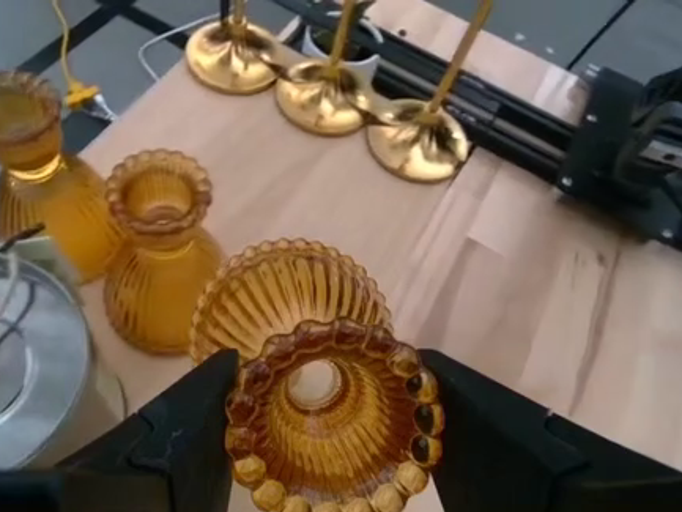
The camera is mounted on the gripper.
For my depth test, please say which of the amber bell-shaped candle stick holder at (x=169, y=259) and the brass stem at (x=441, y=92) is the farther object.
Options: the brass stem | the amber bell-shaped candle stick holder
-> the brass stem
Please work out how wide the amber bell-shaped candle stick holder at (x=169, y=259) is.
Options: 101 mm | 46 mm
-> 46 mm
